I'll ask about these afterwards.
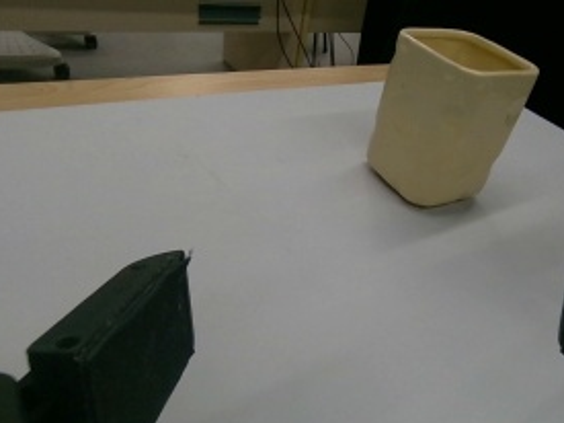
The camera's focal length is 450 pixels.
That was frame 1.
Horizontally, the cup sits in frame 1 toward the right.
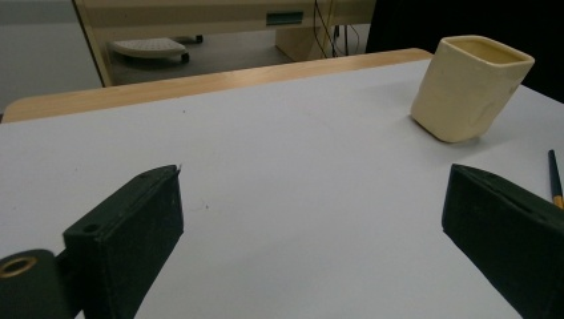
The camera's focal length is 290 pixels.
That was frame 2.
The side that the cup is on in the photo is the right.
